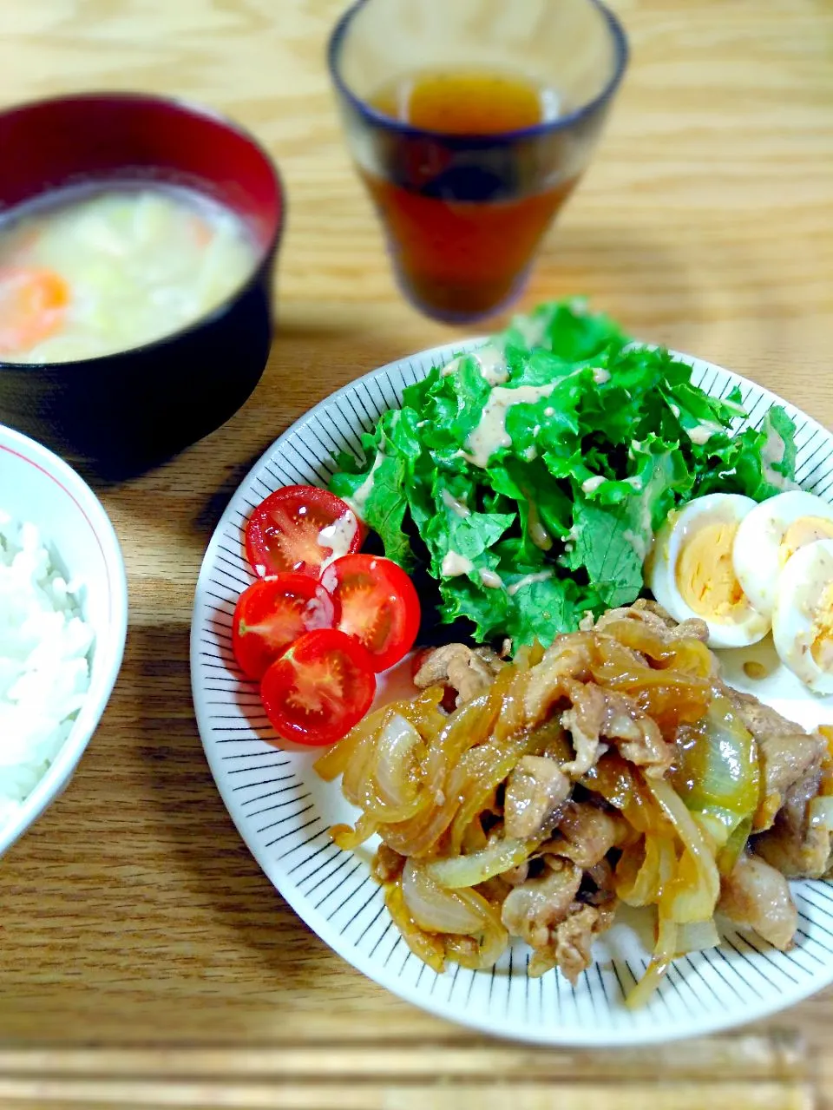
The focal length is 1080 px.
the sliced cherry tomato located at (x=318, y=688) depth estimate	31.9 cm
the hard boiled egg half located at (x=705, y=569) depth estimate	34.4 cm
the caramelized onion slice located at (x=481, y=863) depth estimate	28.8 cm
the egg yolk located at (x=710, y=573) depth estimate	34.4 cm
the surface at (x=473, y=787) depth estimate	29.3 cm
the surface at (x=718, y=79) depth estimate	40.5 cm
